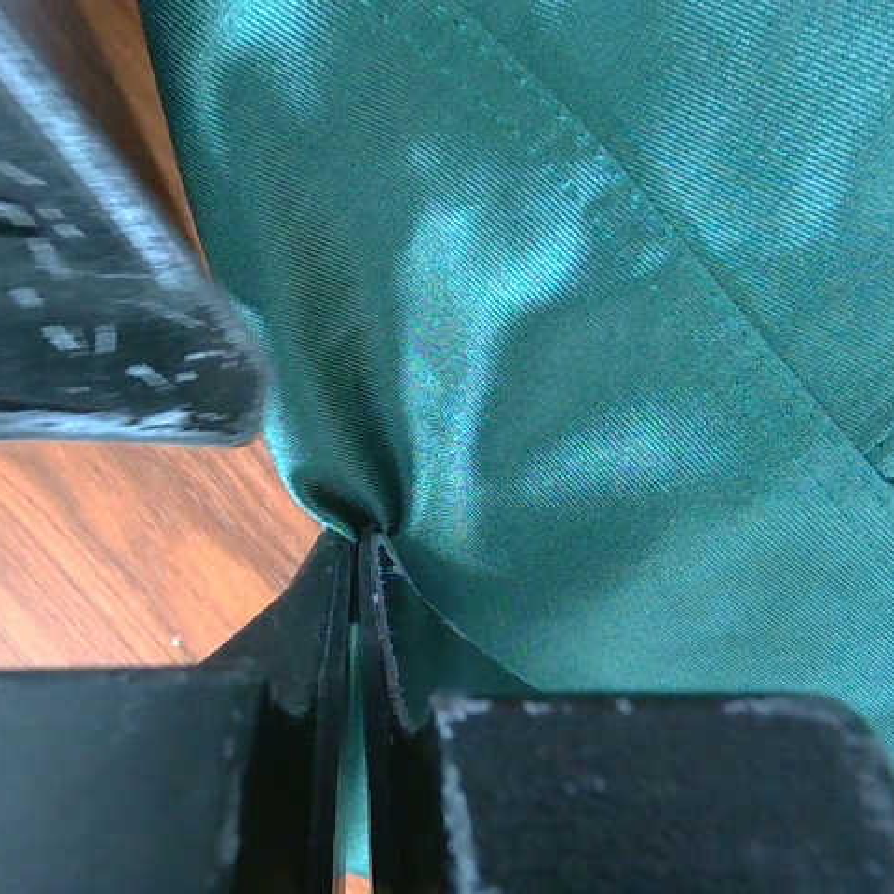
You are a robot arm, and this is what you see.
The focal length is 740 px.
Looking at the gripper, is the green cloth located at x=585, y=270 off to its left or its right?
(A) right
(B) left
A
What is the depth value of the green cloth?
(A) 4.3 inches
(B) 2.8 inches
A
